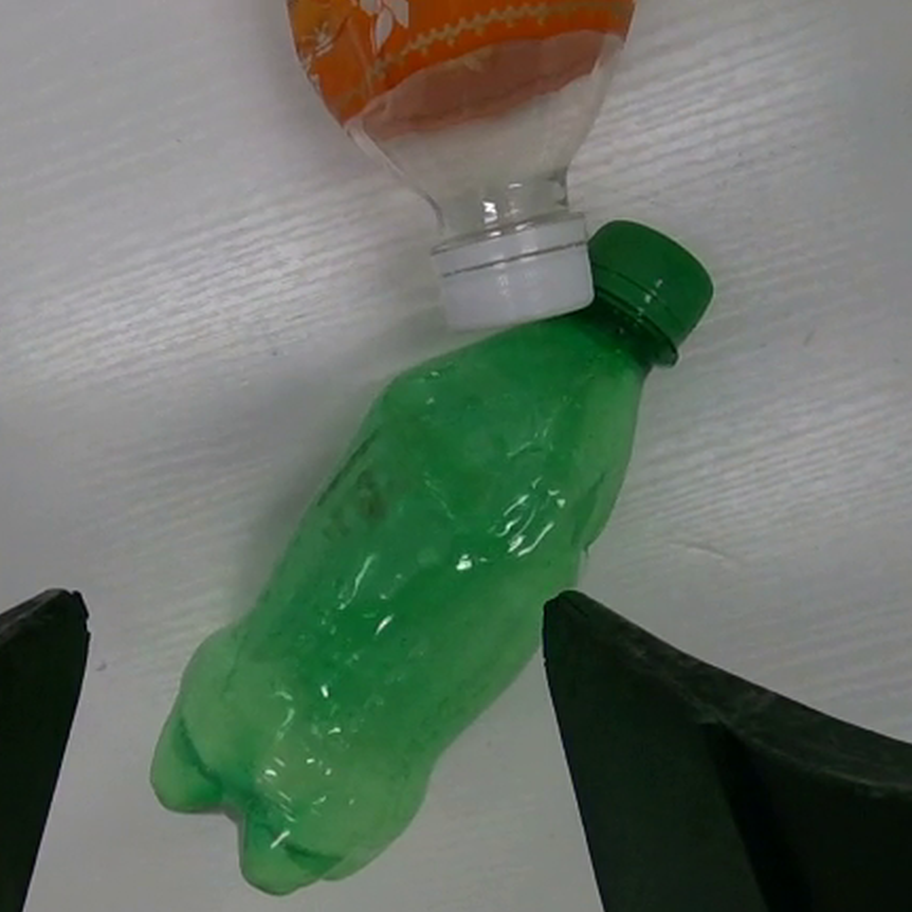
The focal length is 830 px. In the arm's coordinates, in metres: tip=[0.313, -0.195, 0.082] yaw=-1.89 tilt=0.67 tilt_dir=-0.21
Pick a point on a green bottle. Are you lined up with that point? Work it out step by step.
Green bottle: pixel (407, 604)
Where the gripper would land if lowered vertically: (325, 569)
Gap right in the image ≈ 0.016 m
Gap up in the image ≈ -0.005 m
Image right, in the arm's axes = (cos(yaw), sin(yaw)) = (cos(-1.89), sin(-1.89)) = (-0.314, -0.949)
Image up, in the arm's axes = (-sin(yaw), cos(yaw)) = (0.949, -0.314)
Move = gap right × image right + gap up × image up = 0.016 × (-0.314, -0.949) + (-0.005) × (0.949, -0.314) = (-0.010, -0.014) m
Target = tip + move = (0.313, -0.195) + (-0.010, -0.014) = (0.303, -0.209) m
Distance to move = √((-0.010)² + (-0.014)²) = 0.017 m
Lined up (within 0.02 m)? 0.017 < 0.02, so yes
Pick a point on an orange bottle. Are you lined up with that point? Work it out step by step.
Orange bottle: pixel (458, 53)
Where the gripper would land if lowered vertically: (325, 569)
Gap right in the image ≈ 0.024 m
Gap up in the image ≈ 0.092 m
Image right, in the arm's axes = (cos(yaw), sin(yaw)) = (cos(-1.89), sin(-1.89)) = (-0.314, -0.949)
Image up, in the arm's axes = (-sin(yaw), cos(yaw)) = (0.949, -0.314)
Move = gap right × image right + gap up × image up = 0.024 × (-0.314, -0.949) + 0.092 × (0.949, -0.314) = (0.080, -0.052) m
Target = tip + move = (0.313, -0.195) + (0.080, -0.052) = (0.393, -0.247) m
Distance to move = √(0.080² + (-0.052)²) = 0.095 m
Lined up (within 0.02 m)? 0.095 ≥ 0.02, so no
